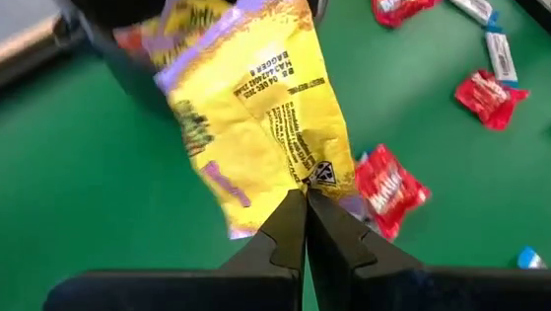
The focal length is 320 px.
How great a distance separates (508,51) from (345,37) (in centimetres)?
24.4

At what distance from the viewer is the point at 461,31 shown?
43.2 cm

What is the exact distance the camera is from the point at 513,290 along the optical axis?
3.6 cm

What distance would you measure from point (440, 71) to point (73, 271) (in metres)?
0.446

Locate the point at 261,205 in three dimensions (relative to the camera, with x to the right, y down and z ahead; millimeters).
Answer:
(-5, 19, 121)

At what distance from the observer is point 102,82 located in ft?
0.968

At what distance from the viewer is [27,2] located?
295 millimetres

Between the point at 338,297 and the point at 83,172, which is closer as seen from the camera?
the point at 338,297

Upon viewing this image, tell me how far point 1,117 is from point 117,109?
0.090 m

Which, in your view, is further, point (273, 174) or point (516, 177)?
point (516, 177)

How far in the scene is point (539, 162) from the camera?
0.404 metres

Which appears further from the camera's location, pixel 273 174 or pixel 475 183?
pixel 475 183

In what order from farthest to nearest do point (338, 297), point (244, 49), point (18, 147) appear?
point (18, 147), point (244, 49), point (338, 297)

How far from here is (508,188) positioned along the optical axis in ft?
1.249

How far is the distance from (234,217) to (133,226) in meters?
0.181

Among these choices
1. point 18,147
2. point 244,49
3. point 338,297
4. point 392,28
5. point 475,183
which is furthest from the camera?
point 392,28

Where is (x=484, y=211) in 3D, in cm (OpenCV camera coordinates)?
(24.0, 6.5, 36.3)

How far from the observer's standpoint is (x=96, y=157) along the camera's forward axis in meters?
0.278

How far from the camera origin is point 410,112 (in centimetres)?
37.4

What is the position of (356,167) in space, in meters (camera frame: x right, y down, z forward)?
(0.082, 0.012, 0.324)

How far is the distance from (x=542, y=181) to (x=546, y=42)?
0.226 meters

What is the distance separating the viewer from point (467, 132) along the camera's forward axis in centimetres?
38.8

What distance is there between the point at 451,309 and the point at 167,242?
269 mm
